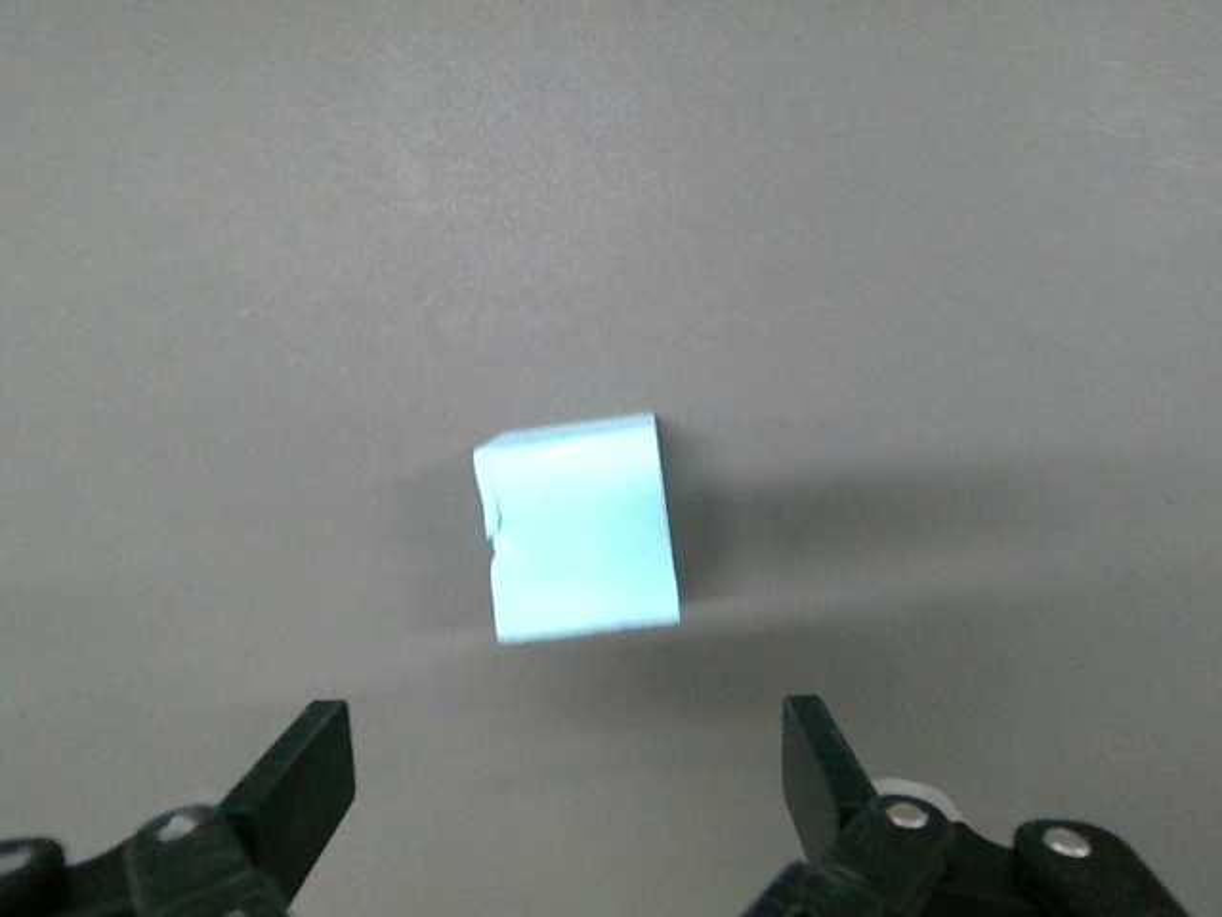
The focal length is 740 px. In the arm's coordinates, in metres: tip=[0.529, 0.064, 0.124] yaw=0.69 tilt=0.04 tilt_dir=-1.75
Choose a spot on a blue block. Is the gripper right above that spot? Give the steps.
Blue block: pixel (575, 495)
Where the gripper would land: (593, 627)
Gap right in the image ≈ -0.006 m
Gap up in the image ≈ 0.044 m
Image right, in the arm's axes = (cos(yaw), sin(yaw)) = (cos(0.69), sin(0.69)) = (0.771, 0.637)
Image up, in the arm's axes = (-sin(yaw), cos(yaw)) = (-0.637, 0.771)
Move = gap right · image right + gap up · image up = -0.006 · (0.771, 0.637) + 0.044 · (-0.637, 0.771) = (-0.033, 0.030) m
Target = tip + move = (0.529, 0.064) + (-0.033, 0.030) = (0.496, 0.094) m
Length of the move = √((-0.033)² + 0.030²) = 0.045 m
Lined up (within 0.02 m)? 0.045 ≥ 0.02, so no
